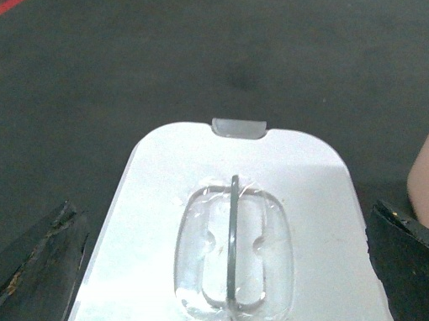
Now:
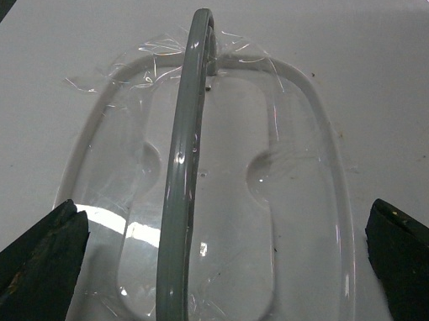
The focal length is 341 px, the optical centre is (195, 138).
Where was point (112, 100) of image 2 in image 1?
[189, 209]
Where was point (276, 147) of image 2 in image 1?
[265, 234]
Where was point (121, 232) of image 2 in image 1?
[201, 268]
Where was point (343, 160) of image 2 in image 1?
[290, 240]
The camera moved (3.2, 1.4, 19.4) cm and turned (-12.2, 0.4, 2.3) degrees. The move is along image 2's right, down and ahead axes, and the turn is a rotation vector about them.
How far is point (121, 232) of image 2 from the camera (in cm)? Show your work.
In image 1: (201, 268)
Lens distortion: small
Without the rotation = (201, 268) rotated by (12.2, -0.4, -2.3) degrees = (202, 190)
Disparity in x = 202 - 121 = 81 px
Pixels from centre = 202 - 195 = 7 px
Depth = (focal length * move right - pixels from centre * move ahead) / disparity = (341 * 3.2 - 7 * 19.4) / 81 = (1091.2 - 135.8) / 81 = 955.4 / 81 = 11.8 cm
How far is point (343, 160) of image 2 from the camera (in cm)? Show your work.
In image 1: (290, 240)
Lens distortion: small
Without the rotation = (290, 240) rotated by (12.2, -0.4, -2.3) degrees = (286, 161)
Disparity in x = 286 - 343 = -57 px
Pixels from centre = 286 - 195 = 91 px
Depth = (focal length * move right - pixels from centre * move ahead) / disparity = (341 * 3.2 - 91 * 19.4) / (-57) = (1091.2 - 1765.4) / (-57) = -674.2 / (-57) = 11.8 cm
